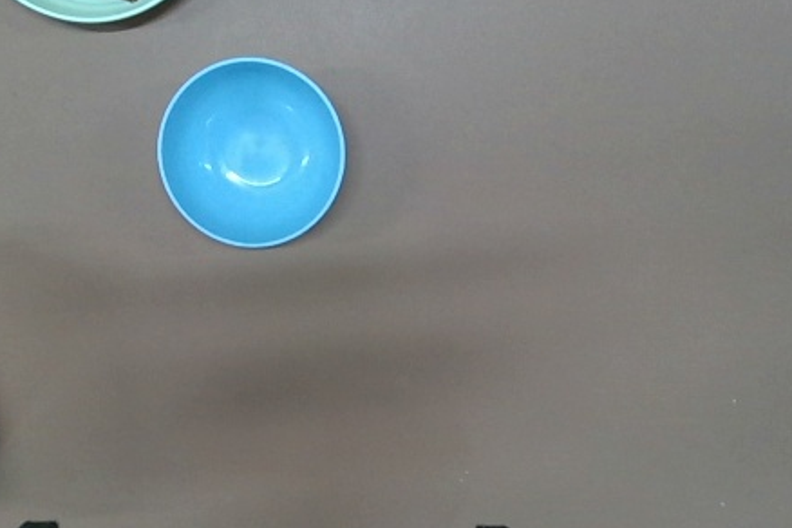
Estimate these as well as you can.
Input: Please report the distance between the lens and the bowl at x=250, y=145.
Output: about 535 mm
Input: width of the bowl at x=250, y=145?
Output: about 134 mm
